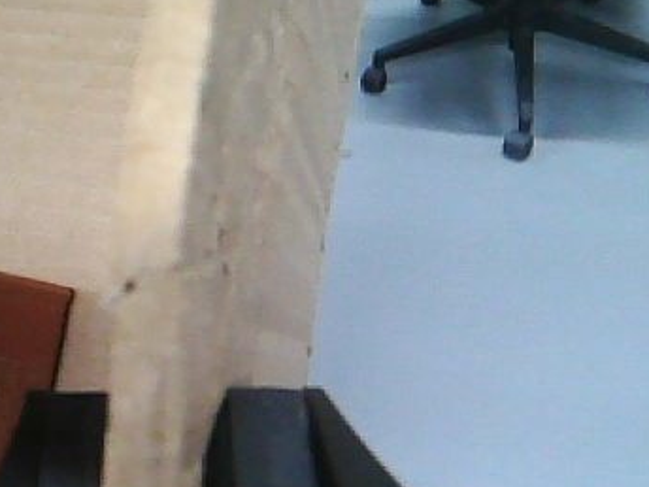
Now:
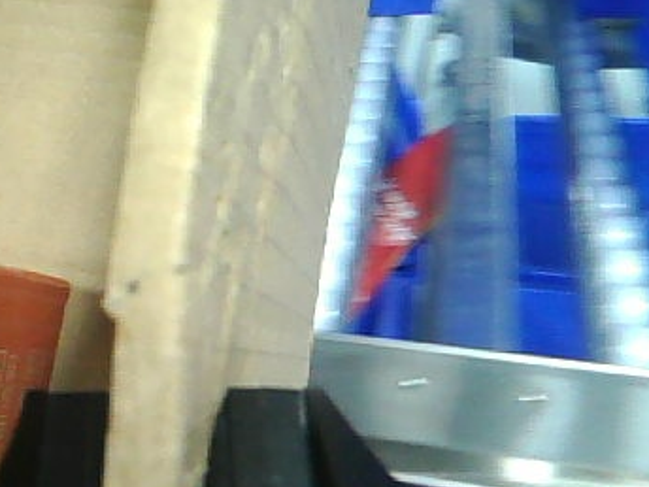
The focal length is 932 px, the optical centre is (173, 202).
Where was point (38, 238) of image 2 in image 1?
[35, 242]
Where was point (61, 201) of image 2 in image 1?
[58, 204]
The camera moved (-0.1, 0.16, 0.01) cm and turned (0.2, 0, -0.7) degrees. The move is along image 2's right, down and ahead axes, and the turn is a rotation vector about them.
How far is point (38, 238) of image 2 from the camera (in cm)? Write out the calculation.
Same point in image 1: (35, 242)
Lens distortion: small
Corrected for the turn = (35, 242) rotated by (-0.2, 0, 0.7) degrees = (34, 244)
Disparity in y = 244 - 238 = 6 px, too small to triangulate
Estimated depth ≈ 31.1 cm
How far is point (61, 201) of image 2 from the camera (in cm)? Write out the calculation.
Same point in image 1: (58, 204)
Lens distortion: small
Corrected for the turn = (58, 204) rotated by (-0.2, 0, 0.7) degrees = (58, 206)
Disparity in y = 206 - 201 = 5 px, too small to triangulate
Estimated depth ≈ 31.3 cm
